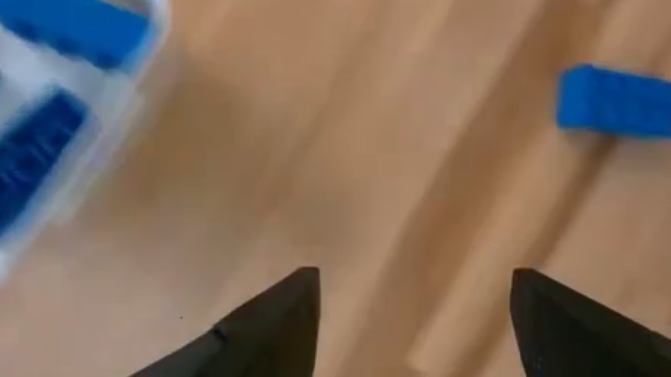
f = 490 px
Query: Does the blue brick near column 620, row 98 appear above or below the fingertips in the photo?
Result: Above
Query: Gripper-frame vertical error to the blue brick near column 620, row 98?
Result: Up: 0.8 in
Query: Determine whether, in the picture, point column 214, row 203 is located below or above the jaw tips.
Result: Above
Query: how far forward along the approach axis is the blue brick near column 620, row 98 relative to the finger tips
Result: Approximately 6.7 in
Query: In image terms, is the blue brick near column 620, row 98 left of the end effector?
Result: No
